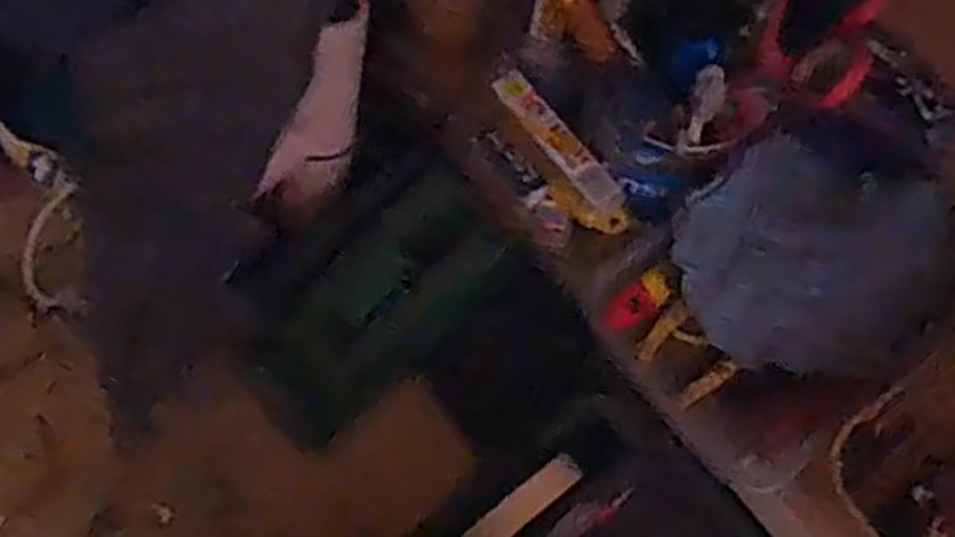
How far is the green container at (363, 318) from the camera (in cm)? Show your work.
Opposite edges: (277, 419), (501, 234)
Real size ≈ 19.3 cm
Size in the image = √((501 − 277)² + (419 − 234)²) = 291 px
Focal length ≈ 960 px
Distance from the camera = focal length × real size / size in the image = 960 × 19.3 / 291 = 63.7 cm
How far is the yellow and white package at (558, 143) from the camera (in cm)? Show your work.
Opposite edges: (491, 84), (622, 231)
Real size ≈ 11.6 cm
Size in the image = √((622 − 491)² + (231 − 84)²) = 197 px
Distance from the camera = focal length × real size / size in the image = 960 × 11.6 / 197 = 56.5 cm
